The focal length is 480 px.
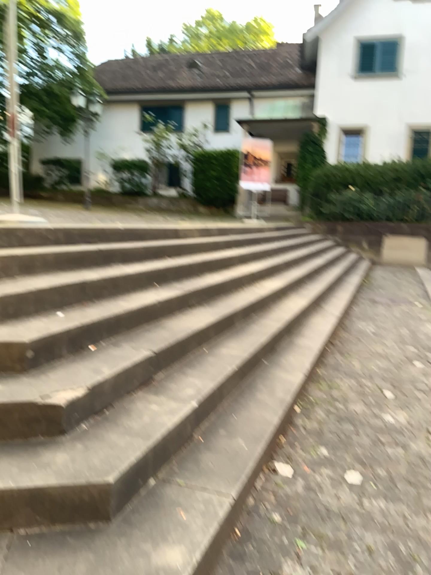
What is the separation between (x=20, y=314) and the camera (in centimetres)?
257

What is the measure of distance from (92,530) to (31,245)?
2345 mm

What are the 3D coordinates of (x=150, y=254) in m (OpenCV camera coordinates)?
(-0.61, -0.26, 4.61)

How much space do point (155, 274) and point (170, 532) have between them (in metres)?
2.62

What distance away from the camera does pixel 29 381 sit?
2.08m

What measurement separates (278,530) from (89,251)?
2.59 m

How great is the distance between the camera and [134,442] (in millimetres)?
1985

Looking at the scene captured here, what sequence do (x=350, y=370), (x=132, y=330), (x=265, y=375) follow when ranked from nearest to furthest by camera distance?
(x=132, y=330) < (x=265, y=375) < (x=350, y=370)

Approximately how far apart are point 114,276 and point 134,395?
1446 millimetres

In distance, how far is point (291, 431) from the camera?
8.83 feet

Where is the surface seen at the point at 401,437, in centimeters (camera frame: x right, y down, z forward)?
(116, 97, 298)

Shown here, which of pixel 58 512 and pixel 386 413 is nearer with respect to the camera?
pixel 58 512

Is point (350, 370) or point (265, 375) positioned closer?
point (265, 375)

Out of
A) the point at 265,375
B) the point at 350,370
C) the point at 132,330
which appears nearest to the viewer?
the point at 132,330

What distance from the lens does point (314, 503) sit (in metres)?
2.16

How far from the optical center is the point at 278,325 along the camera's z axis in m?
4.38

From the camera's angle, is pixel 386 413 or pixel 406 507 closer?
pixel 406 507

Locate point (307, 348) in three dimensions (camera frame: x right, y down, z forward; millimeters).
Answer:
(809, 583, 4191)

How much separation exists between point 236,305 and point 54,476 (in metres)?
2.83

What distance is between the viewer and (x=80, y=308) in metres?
2.90

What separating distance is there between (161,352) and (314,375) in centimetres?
152

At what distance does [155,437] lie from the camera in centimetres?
206

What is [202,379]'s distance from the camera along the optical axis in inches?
112
